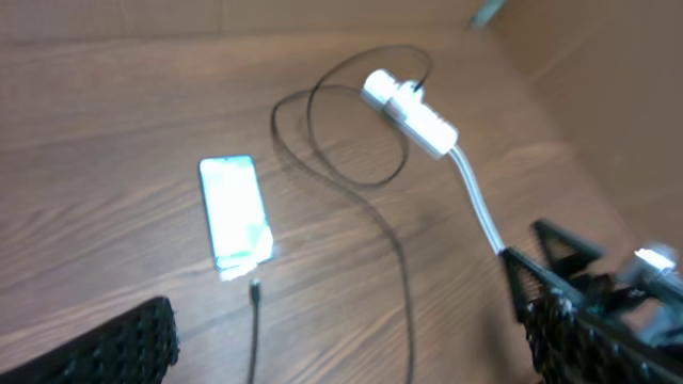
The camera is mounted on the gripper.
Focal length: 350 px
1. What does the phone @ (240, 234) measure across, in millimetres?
75 mm
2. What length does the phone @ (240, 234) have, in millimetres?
169 mm
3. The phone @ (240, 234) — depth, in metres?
0.467 m
